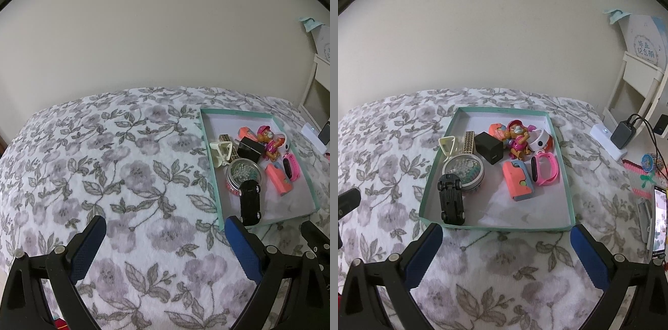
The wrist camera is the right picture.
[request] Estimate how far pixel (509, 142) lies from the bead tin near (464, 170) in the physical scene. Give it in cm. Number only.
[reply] 10.4
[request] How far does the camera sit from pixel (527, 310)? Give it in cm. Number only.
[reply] 13.9
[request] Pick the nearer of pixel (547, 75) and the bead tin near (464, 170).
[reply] bead tin near (464, 170)
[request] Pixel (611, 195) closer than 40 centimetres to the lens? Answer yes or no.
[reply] yes
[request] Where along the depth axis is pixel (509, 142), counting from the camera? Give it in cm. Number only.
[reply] 30.1
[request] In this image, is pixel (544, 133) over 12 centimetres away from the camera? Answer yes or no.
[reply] yes
